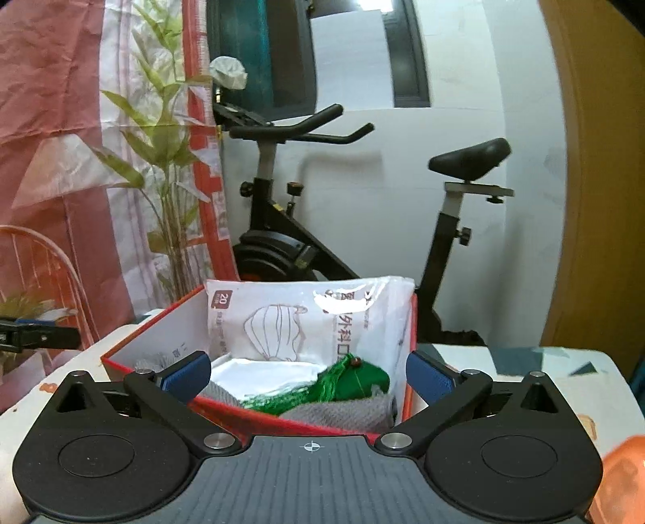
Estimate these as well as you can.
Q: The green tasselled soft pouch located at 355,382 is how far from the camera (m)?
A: 0.286 m.
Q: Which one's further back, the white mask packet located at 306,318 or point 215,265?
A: Farther: point 215,265
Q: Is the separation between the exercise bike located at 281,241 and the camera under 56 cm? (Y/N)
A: N
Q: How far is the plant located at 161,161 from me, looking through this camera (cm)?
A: The depth is 64.2 cm.
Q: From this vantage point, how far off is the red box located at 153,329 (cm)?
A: 34.3 cm from the camera.
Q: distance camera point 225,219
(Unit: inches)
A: 35.4 in, roughly.
